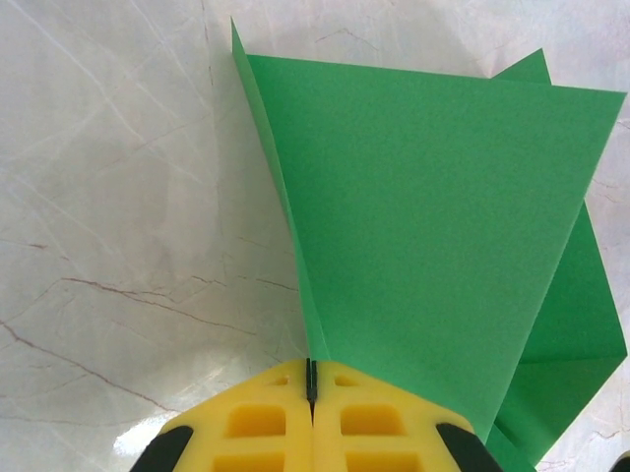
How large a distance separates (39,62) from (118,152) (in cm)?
2.3

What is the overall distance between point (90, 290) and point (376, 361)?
0.083 m

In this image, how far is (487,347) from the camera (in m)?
0.123

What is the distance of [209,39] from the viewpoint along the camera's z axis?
9.5 cm

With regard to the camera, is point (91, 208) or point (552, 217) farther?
point (552, 217)

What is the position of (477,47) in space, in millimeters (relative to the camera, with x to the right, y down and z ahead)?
(60, -68, 137)

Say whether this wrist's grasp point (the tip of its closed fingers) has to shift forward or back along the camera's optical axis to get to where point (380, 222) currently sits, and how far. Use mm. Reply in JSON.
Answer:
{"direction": "forward", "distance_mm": 18}

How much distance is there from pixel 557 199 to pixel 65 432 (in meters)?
0.149

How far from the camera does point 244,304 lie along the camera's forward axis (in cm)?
10.7

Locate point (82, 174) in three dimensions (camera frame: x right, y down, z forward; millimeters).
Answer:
(-51, -14, 85)

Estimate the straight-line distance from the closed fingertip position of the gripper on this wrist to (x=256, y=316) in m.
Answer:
0.026

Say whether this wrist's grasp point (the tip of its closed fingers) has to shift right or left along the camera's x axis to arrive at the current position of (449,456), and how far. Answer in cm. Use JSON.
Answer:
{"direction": "right", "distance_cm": 1.9}

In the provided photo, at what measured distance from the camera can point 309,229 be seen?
0.108 metres

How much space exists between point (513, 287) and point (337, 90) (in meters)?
0.080

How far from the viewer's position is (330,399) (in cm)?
7.1

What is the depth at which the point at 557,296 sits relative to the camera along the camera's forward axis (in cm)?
17.4

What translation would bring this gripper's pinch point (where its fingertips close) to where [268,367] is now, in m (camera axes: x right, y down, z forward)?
(-0.013, 0.003, 0.020)

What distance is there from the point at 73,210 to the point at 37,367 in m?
0.036

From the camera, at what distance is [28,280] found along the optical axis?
0.083 meters

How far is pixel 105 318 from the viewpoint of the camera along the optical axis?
91 mm

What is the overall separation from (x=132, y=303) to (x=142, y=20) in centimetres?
6.6

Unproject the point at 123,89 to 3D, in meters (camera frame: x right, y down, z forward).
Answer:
(-0.042, -0.034, 0.087)

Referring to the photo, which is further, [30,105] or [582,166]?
[582,166]

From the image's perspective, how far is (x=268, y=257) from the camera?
108 millimetres

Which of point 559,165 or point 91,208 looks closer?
point 91,208
